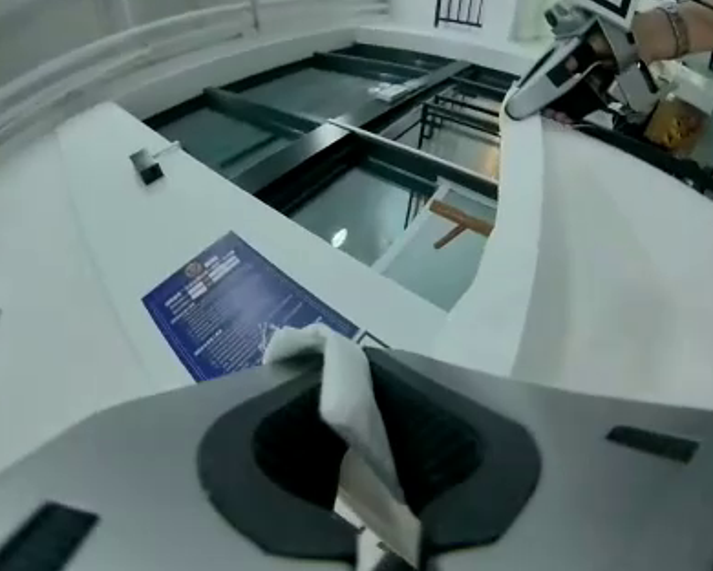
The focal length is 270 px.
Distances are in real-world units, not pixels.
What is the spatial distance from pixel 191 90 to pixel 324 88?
4.841ft

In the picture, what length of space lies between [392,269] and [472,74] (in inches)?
131.13

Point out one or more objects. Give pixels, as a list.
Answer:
- cloth (351,414)

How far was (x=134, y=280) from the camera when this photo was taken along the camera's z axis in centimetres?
64.4

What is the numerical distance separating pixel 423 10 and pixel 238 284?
5.789 meters

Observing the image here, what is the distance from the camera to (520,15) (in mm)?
2772

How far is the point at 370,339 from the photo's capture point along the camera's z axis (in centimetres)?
57.7

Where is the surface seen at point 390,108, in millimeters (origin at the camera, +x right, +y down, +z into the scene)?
(255, -1285, 1744)

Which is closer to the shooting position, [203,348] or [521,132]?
[521,132]

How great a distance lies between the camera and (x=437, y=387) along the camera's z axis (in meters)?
0.086

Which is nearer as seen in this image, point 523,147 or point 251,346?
point 523,147

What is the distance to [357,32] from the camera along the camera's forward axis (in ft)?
10.643

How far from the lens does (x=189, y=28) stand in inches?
72.36

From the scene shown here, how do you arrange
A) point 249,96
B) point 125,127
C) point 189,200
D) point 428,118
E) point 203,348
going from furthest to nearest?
point 249,96 > point 428,118 > point 125,127 > point 189,200 > point 203,348

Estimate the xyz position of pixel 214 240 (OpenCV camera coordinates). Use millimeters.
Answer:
(-396, -111, 718)

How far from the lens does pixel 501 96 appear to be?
6.963 ft

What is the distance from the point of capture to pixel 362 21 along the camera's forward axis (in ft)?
11.333

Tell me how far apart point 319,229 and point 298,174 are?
1.150 ft
